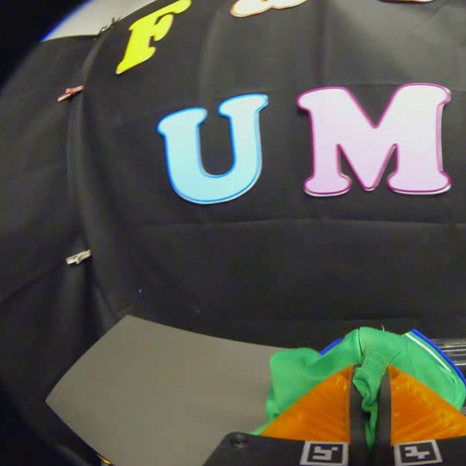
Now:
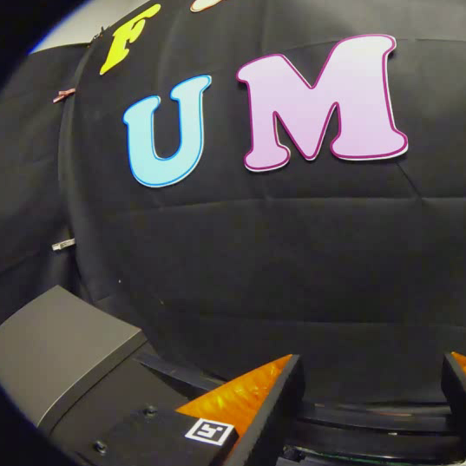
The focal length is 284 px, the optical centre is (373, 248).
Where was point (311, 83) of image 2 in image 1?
[374, 123]
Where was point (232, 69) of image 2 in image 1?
[290, 93]
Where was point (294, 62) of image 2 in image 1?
[358, 98]
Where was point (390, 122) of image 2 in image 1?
[438, 166]
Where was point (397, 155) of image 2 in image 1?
[440, 192]
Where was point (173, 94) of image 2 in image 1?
[223, 109]
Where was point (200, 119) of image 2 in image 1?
[256, 140]
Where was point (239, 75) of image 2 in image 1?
[300, 101]
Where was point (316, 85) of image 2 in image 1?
[378, 125]
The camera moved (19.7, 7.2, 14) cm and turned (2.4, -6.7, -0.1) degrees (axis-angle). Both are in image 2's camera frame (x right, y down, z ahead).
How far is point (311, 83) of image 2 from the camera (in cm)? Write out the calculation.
Match in image 1: (374, 123)
Lens distortion: too large to triangulate
Depth ≈ 47.8 cm
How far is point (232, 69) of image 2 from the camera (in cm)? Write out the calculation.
Match in image 1: (290, 93)
Lens distortion: too large to triangulate
Depth ≈ 46.7 cm
